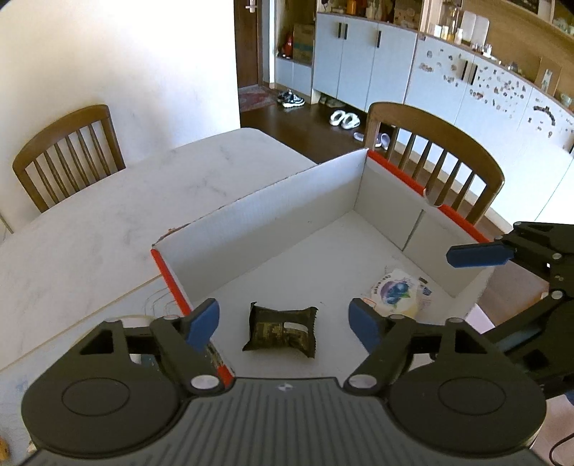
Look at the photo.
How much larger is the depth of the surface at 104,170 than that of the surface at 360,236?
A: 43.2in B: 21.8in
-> B
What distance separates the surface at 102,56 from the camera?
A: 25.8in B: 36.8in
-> A
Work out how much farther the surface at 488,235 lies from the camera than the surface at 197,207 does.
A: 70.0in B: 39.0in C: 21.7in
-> B
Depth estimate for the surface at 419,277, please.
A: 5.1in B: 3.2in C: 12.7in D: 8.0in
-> C
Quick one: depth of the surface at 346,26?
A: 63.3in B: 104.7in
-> A
